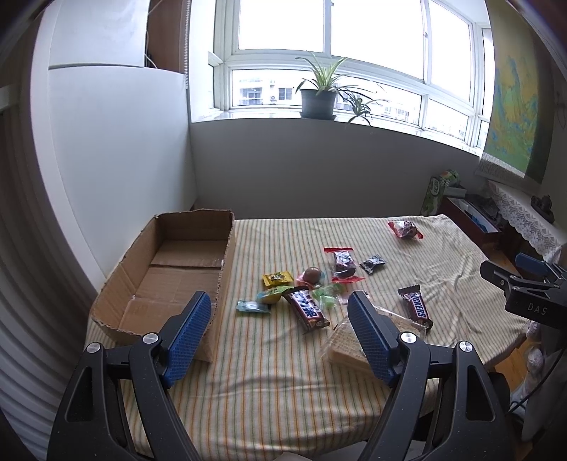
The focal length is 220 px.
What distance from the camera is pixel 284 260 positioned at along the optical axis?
0.38 m

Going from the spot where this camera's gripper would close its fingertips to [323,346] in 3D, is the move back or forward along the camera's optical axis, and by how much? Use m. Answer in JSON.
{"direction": "forward", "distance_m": 0.100}

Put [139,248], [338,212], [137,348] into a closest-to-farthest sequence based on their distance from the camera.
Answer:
[137,348] → [139,248] → [338,212]

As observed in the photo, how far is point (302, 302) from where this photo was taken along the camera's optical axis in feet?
0.92

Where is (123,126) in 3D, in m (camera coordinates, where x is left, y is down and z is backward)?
(0.322, -0.225, -0.324)

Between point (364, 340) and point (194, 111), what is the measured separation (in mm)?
890

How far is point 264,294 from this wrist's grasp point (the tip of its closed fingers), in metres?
0.17

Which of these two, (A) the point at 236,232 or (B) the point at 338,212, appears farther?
(B) the point at 338,212

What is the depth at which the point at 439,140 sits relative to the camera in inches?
30.32

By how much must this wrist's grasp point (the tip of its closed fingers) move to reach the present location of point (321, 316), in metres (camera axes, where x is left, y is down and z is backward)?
(-0.053, 0.067, -0.128)

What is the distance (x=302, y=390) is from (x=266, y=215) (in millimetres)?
794

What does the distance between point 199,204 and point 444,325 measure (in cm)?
92.6

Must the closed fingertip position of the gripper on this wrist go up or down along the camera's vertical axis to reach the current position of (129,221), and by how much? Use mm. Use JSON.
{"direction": "up", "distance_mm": 64}

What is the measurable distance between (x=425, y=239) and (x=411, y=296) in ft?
0.72

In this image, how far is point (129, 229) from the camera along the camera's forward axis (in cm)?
38.6

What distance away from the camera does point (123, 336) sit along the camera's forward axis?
182 mm

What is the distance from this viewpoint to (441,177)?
2.681ft

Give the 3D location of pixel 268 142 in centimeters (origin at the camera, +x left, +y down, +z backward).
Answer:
(4.2, -34.9, -76.6)

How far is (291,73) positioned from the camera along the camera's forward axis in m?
1.21

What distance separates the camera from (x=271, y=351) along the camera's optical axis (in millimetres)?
238

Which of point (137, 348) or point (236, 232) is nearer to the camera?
point (137, 348)

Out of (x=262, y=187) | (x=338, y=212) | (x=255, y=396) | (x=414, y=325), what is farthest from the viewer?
(x=338, y=212)

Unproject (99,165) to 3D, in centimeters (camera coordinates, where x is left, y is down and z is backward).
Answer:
(31.6, -12.2, -27.0)

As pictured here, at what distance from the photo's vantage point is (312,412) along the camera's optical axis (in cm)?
17.2

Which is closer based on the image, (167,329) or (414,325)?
(167,329)

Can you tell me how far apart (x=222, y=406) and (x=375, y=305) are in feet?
0.81

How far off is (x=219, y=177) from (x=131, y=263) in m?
0.61
